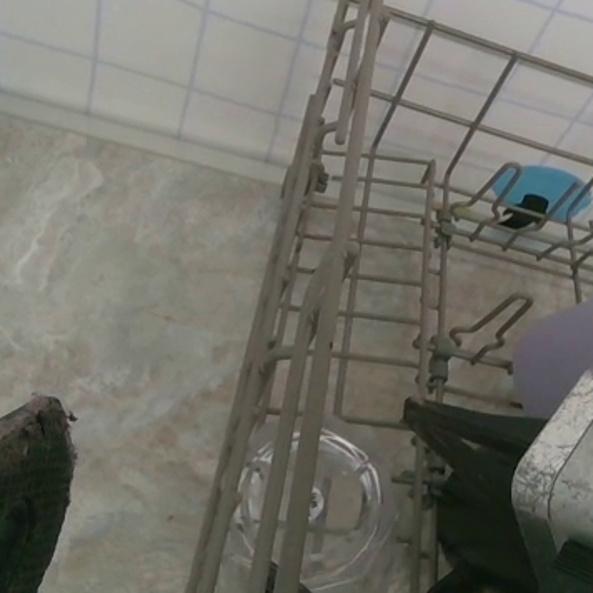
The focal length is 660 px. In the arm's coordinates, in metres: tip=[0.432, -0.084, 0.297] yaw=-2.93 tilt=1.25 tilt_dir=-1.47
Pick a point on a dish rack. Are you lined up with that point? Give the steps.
Dish rack: pixel (398, 285)
Going straight down, the gripper lands: below the image
Offset right in the image ≈ 0.106 m
Offset up in the image ≈ 0.244 m
Image right, in the arm's axes = (cos(yaw), sin(yaw)) = (cos(-2.93), sin(-2.93)) = (-0.978, -0.210)
Image up, in the arm's axes = (-sin(yaw), cos(yaw)) = (0.210, -0.978)
Move = offset right × image right + offset up × image up = 0.106 × (-0.978, -0.210) + 0.244 × (0.210, -0.978) = (-0.052, -0.261) m
Target = tip + move = (0.432, -0.084) + (-0.052, -0.261) = (0.380, -0.345) m
Length of the move = √((-0.052)² + (-0.261)²) = 0.266 m
Lined up (within 0.02 m)? 0.266 ≥ 0.02, so no
